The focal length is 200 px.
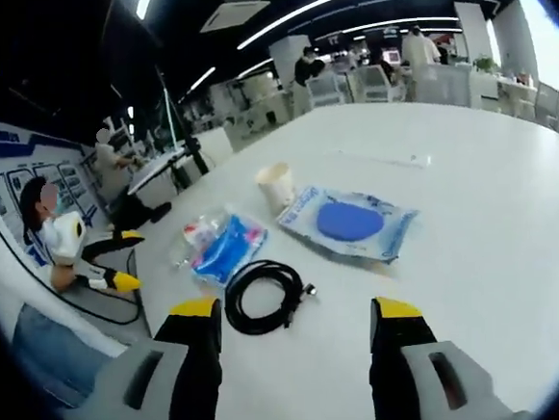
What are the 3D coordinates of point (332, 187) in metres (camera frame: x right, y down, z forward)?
(0.107, -0.046, 0.401)

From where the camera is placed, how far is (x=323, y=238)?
287mm

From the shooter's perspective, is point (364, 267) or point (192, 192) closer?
point (364, 267)

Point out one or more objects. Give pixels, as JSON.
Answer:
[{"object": "black cable coil", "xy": [266, 296]}, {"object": "poster wall", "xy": [39, 171]}]

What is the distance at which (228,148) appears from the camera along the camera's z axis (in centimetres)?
222.6

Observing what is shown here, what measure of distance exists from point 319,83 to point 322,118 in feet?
7.783

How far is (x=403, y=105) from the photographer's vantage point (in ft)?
2.328

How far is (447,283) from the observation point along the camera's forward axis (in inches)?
6.41

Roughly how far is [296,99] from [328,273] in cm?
383.9

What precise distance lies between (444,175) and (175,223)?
683 mm

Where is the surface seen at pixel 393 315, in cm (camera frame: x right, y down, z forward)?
(5.2, 5.0, 7.5)

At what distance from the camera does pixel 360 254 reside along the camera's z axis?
23.2 centimetres

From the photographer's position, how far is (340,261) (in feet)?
0.846

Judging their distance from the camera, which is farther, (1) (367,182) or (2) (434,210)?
(1) (367,182)

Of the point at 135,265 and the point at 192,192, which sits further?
the point at 192,192

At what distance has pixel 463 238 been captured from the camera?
0.627ft

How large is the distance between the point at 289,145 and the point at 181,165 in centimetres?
169.9

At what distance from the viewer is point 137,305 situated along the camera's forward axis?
32.1cm
